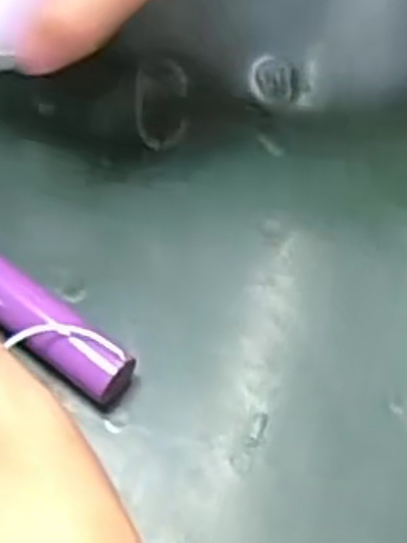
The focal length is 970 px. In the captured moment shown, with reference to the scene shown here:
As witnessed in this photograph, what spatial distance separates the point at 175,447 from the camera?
30.3 cm

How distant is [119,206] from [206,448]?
9.3 cm

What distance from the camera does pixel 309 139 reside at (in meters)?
0.368

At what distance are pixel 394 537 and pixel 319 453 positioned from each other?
0.034 m

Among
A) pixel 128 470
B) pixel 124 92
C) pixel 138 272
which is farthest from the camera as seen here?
pixel 124 92

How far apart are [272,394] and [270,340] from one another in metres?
0.019

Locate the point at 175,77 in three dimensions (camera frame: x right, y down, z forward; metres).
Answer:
(-0.011, -0.072, 0.371)

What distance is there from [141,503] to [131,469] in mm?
11

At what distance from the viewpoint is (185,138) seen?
0.361 meters

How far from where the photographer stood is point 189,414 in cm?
30.9

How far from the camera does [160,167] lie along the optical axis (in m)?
0.354

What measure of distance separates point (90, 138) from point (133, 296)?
0.218 ft

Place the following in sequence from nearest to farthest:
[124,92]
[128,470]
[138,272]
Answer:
[128,470] < [138,272] < [124,92]

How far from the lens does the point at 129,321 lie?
0.322 metres

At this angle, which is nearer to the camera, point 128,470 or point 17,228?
point 128,470

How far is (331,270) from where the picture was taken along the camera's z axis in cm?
33.8

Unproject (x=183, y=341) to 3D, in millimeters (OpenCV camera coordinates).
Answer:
(-6, 23, 321)

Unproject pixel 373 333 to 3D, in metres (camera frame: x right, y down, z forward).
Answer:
(0.056, 0.021, 0.328)

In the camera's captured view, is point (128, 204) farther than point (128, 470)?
Yes

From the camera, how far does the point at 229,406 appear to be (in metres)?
0.311

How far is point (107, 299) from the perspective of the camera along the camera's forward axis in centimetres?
32.5

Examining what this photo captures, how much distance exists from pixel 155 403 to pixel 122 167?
3.59 inches
